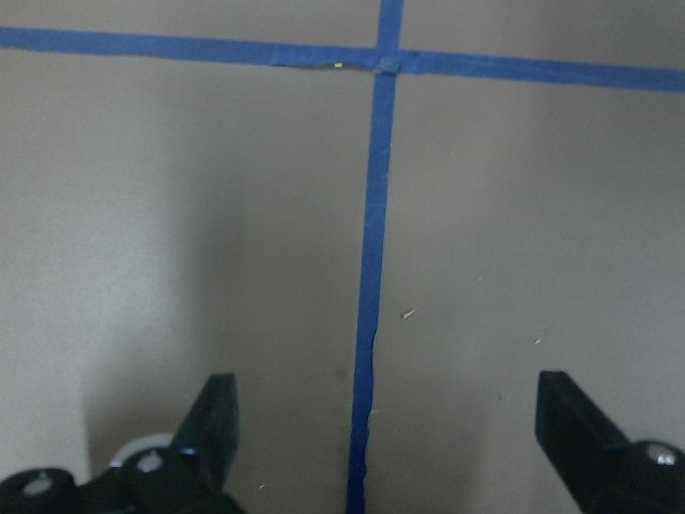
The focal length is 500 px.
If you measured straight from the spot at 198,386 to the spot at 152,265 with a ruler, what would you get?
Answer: 6.3 centimetres
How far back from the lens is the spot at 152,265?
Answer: 23.4 centimetres
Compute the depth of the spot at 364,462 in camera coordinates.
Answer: 25.3 centimetres
